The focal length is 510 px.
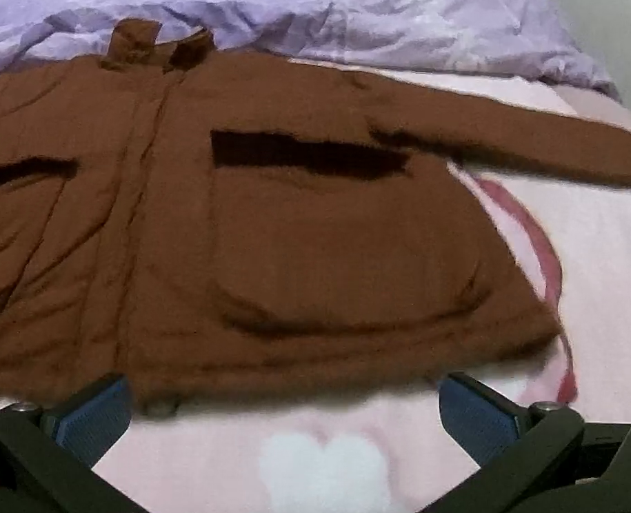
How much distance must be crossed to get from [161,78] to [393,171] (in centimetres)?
32.0

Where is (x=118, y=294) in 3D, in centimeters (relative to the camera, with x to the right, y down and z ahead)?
(-11.9, 2.3, 29.3)

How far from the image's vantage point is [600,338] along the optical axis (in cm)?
33.1

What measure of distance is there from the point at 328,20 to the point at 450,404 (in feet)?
2.450

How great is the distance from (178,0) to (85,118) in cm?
38.5

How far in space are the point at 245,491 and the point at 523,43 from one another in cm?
92.9

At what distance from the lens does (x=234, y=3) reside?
739 millimetres

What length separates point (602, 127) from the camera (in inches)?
23.91

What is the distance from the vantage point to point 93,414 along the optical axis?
99 millimetres

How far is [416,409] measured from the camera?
0.277 metres

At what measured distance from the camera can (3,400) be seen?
0.786ft

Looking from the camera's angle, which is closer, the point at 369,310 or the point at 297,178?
the point at 369,310

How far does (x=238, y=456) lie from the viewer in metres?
0.244

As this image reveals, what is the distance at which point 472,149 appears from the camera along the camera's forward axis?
0.509 meters

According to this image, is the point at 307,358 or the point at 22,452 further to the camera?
the point at 307,358

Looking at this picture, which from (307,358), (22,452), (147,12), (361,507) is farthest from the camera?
(147,12)

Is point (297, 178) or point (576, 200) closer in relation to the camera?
point (297, 178)

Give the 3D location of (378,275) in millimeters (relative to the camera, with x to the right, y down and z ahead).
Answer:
(42, 12, 335)

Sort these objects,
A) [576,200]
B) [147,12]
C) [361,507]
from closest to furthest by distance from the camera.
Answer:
[361,507]
[576,200]
[147,12]

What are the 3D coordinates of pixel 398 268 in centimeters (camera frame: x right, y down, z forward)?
(5.6, 0.8, 34.2)

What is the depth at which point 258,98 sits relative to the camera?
562mm

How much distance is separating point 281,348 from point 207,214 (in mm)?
133

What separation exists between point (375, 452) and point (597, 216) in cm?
36.5
